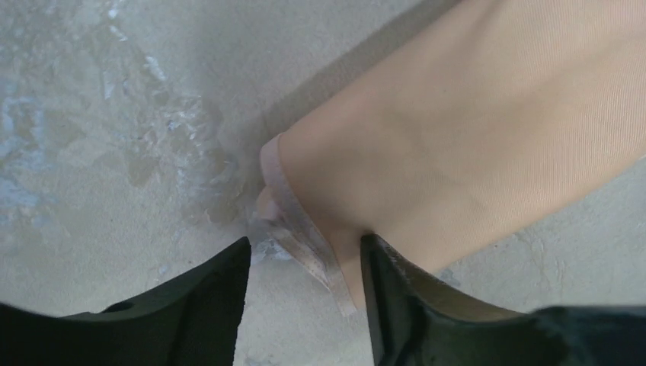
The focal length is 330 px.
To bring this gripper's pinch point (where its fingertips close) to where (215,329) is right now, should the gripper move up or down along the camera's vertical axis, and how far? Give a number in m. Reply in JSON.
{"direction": "down", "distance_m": 0.019}

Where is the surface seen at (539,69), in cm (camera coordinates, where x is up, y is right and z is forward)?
(3.7, 6.7, 10.3)

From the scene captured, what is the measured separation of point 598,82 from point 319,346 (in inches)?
7.33

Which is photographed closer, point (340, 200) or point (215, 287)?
point (215, 287)

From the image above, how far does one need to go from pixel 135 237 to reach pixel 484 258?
177mm

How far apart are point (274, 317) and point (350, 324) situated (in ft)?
0.15

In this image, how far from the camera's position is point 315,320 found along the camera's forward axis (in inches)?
7.36

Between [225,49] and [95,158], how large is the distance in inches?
2.64

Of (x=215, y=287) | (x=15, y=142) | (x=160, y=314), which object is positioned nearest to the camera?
(x=160, y=314)

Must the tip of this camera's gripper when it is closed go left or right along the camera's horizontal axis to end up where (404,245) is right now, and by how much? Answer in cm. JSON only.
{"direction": "right", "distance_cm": 4.0}

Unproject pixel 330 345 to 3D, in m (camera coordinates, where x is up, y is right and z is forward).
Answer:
(-0.098, 0.002, 0.200)

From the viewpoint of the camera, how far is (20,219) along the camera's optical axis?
13.4 centimetres

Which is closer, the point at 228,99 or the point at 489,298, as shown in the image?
the point at 228,99

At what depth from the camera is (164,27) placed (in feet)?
0.35

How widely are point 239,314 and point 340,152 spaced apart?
72 mm

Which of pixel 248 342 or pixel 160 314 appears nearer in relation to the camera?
pixel 160 314

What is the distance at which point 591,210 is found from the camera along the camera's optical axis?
0.17 metres

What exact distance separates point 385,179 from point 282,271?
79mm

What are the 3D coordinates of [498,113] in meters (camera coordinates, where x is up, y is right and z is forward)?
(0.024, 0.057, 0.109)

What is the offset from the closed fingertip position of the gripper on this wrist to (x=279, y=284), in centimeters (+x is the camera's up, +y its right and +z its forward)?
(-2.6, -1.7, 2.2)

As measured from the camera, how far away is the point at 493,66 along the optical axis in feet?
0.33

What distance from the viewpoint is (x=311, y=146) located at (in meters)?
0.11

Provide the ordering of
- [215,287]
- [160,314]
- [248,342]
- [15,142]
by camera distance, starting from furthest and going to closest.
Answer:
[248,342] → [15,142] → [215,287] → [160,314]

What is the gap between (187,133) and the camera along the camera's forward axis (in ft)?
0.41

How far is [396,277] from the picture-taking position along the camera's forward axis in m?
0.10

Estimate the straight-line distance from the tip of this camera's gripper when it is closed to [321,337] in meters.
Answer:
0.08

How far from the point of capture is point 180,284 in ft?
0.29
